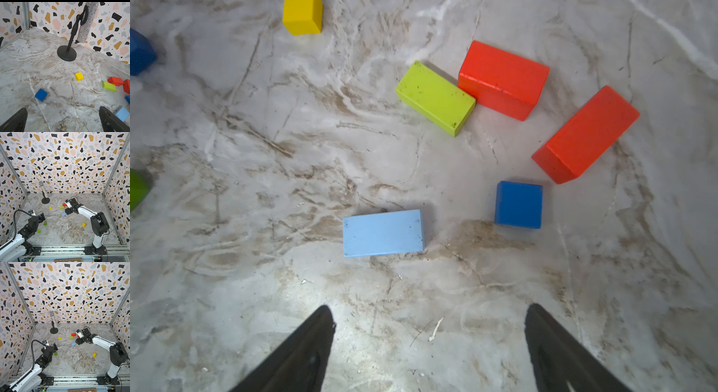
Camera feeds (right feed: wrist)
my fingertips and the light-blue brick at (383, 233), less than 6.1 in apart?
yes
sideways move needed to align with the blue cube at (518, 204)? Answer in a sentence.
With respect to the gripper tips, the lateral displacement of the blue cube at (518, 204) is 6.6 cm right.
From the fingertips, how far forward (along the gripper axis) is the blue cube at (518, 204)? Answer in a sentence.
The approach-axis offset between the TCP and the blue cube at (518, 204) is 8.0 cm.
